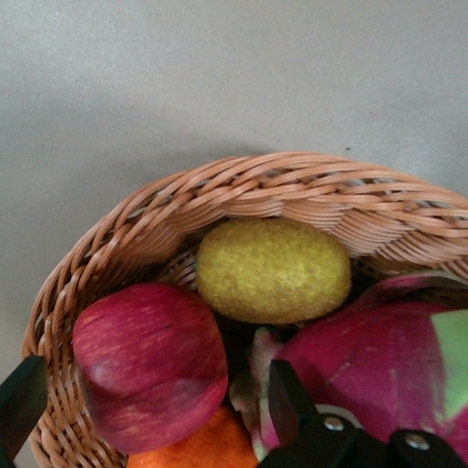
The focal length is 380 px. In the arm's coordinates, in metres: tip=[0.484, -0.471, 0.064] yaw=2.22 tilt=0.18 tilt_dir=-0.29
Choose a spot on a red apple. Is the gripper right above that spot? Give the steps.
Red apple: at (151, 366)
Going straight down, the gripper lands at: (158, 381)
Offset right in the picture ≈ 0.001 m
Offset up in the picture ≈ 0.016 m
Picture right, in the arm's axes = (cos(yaw), sin(yaw)) = (cos(2.22), sin(2.22)) = (-0.605, 0.797)
Picture up, in the arm's axes = (-sin(yaw), cos(yaw)) = (-0.797, -0.605)
Move = offset right · picture right + offset up · picture up = 0.001 · (-0.605, 0.797) + 0.016 · (-0.797, -0.605) = (-0.013, -0.009) m
Target = tip + move = (0.484, -0.471) + (-0.013, -0.009) = (0.471, -0.480) m
Distance to move = √((-0.013)² + (-0.009)²) = 0.016 m
Lined up (within 0.02 m)? 0.016 < 0.02, so yes
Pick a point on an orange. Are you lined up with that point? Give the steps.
Orange: at (184, 451)
Going straight down, the gripper lands at: (158, 381)
Offset right in the picture ≈ 0.010 m
Offset up in the picture ≈ -0.038 m
Picture right, in the arm's axes = (cos(yaw), sin(yaw)) = (cos(2.22), sin(2.22)) = (-0.605, 0.797)
Picture up, in the arm's axes = (-sin(yaw), cos(yaw)) = (-0.797, -0.605)
Move = offset right · picture right + offset up · picture up = 0.010 · (-0.605, 0.797) + (-0.038) · (-0.797, -0.605) = (0.024, 0.031) m
Target = tip + move = (0.484, -0.471) + (0.024, 0.031) = (0.508, -0.440) m
Distance to move = √(0.024² + 0.031²) = 0.039 m
Lined up (within 0.02 m)? 0.039 ≥ 0.02, so no
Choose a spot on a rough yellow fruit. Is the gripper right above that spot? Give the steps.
Rough yellow fruit: at (274, 270)
Going straight down, the gripper lands at: (158, 381)
Offset right in the picture ≈ 0.047 m
Offset up in the picture ≈ 0.051 m
Picture right, in the arm's axes = (cos(yaw), sin(yaw)) = (cos(2.22), sin(2.22)) = (-0.605, 0.797)
Picture up, in the arm's axes = (-sin(yaw), cos(yaw)) = (-0.797, -0.605)
Move = offset right · picture right + offset up · picture up = 0.047 · (-0.605, 0.797) + 0.051 · (-0.797, -0.605) = (-0.069, 0.007) m
Target = tip + move = (0.484, -0.471) + (-0.069, 0.007) = (0.415, -0.464) m
Distance to move = √((-0.069)² + 0.007²) = 0.069 m
Lined up (within 0.02 m)? 0.069 ≥ 0.02, so no
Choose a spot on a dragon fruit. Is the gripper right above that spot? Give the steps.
Dragon fruit: at (374, 370)
Going straight down, the gripper lands at: (158, 381)
Offset right in the picture ≈ 0.079 m
Offset up in the picture ≈ 0.023 m
Picture right, in the arm's axes = (cos(yaw), sin(yaw)) = (cos(2.22), sin(2.22)) = (-0.605, 0.797)
Picture up, in the arm's axes = (-sin(yaw), cos(yaw)) = (-0.797, -0.605)
Move = offset right · picture right + offset up · picture up = 0.079 · (-0.605, 0.797) + 0.023 · (-0.797, -0.605) = (-0.066, 0.049) m
Target = tip + move = (0.484, -0.471) + (-0.066, 0.049) = (0.418, -0.422) m
Distance to move = √((-0.066)² + 0.049²) = 0.082 m
Lined up (within 0.02 m)? 0.082 ≥ 0.02, so no
